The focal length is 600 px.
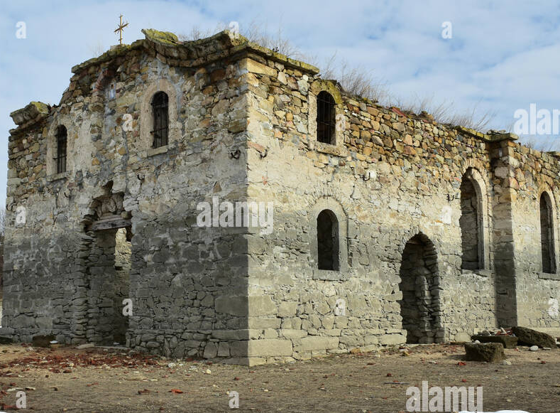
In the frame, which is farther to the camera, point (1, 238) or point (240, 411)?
point (1, 238)

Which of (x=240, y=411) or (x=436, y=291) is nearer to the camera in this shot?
(x=240, y=411)

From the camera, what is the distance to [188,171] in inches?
465

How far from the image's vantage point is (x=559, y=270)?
19.2m

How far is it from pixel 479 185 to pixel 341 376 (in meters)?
9.41

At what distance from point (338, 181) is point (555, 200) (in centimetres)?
1007

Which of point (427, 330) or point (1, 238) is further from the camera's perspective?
point (1, 238)

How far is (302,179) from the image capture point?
1191cm

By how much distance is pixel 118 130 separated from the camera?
530 inches

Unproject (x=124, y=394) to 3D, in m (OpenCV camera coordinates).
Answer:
(-1.98, 2.39, 7.38)

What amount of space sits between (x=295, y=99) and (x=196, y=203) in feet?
9.46

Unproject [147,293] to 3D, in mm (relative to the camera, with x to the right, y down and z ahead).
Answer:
(-2712, 1773, 12039)

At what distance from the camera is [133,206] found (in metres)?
12.7

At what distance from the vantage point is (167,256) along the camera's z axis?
11.8m

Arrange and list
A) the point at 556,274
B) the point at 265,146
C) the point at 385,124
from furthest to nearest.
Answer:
the point at 556,274 > the point at 385,124 > the point at 265,146

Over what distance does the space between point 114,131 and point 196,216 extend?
11.8ft

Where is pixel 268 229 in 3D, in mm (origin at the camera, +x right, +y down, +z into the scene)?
(-217, 421, 11068)

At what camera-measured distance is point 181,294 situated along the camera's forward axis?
1144 cm

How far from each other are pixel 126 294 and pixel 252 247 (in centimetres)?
545

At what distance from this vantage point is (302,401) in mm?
6826

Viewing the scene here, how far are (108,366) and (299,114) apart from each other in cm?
607

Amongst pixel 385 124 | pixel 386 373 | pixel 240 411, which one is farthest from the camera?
pixel 385 124

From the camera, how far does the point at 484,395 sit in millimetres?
7264
